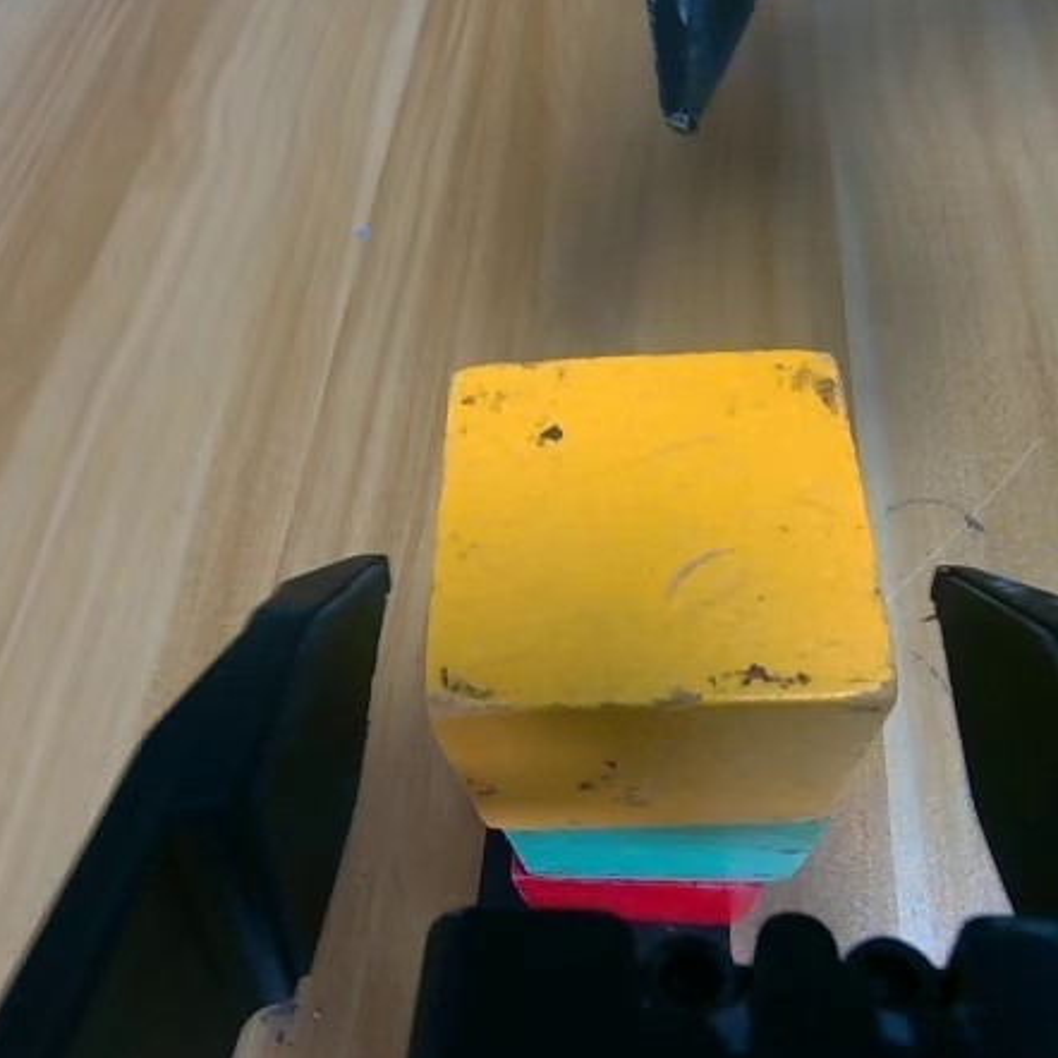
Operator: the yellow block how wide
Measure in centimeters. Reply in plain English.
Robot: About 4.1 centimetres, judging by the image.
